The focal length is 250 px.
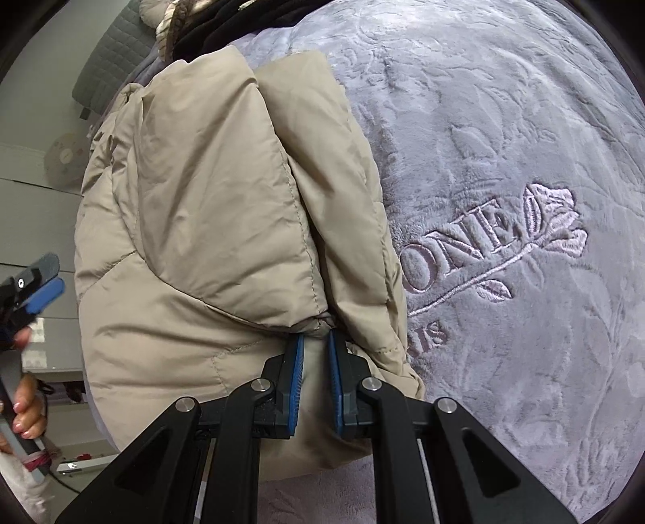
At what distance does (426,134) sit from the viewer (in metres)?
0.122

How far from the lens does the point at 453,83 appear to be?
4.44 inches

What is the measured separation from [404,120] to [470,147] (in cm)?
4.5

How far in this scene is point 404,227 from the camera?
12.8cm

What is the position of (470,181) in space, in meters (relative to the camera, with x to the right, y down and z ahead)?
(0.082, -0.051, 0.111)

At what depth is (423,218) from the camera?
0.406 ft

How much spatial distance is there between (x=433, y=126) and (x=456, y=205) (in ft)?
0.175

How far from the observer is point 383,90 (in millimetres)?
136

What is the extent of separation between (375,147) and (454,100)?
6.8 centimetres

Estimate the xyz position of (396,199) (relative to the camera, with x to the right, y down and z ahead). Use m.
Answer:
(0.042, -0.042, 0.129)

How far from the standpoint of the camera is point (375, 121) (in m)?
0.138

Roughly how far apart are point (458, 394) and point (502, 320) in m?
0.045

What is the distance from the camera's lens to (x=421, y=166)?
123 millimetres

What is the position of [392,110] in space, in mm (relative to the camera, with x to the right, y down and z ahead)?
(48, -108, 132)

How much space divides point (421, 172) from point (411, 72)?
8.9 cm

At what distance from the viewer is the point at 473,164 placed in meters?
0.110

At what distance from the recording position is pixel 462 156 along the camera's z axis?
112 mm
